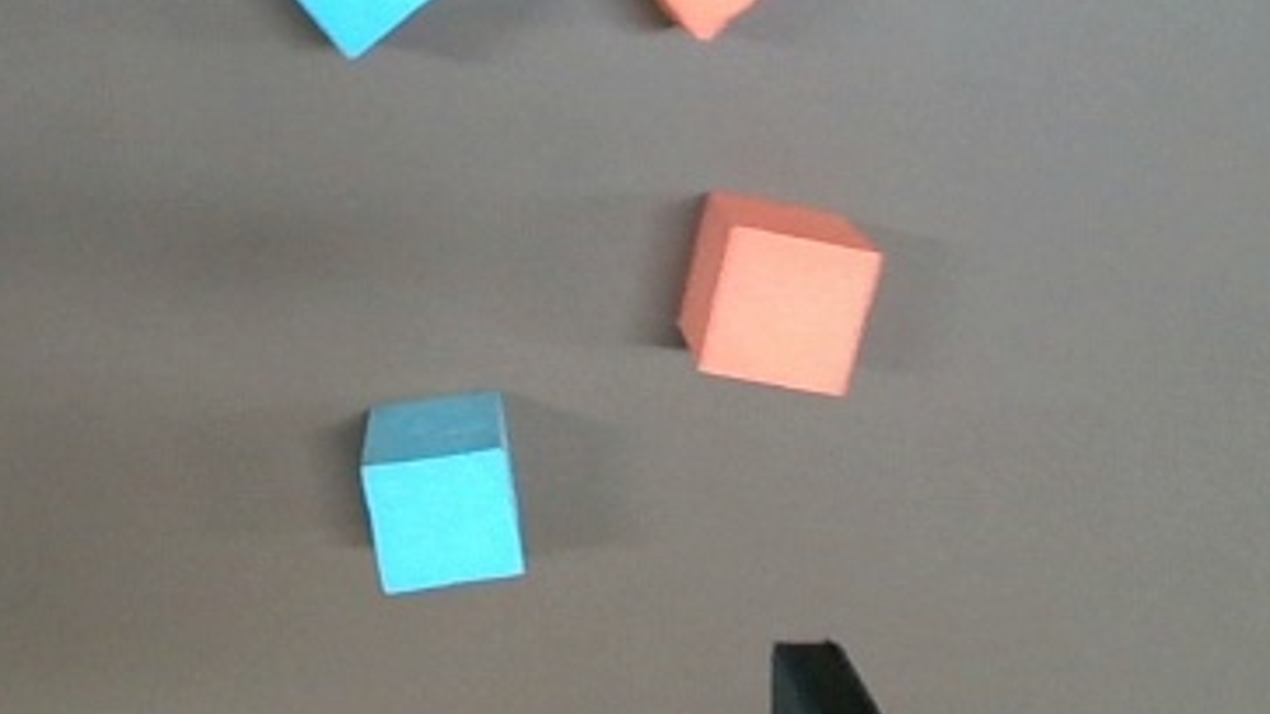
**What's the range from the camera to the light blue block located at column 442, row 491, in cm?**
55 centimetres.

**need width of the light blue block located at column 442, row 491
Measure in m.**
0.06 metres.

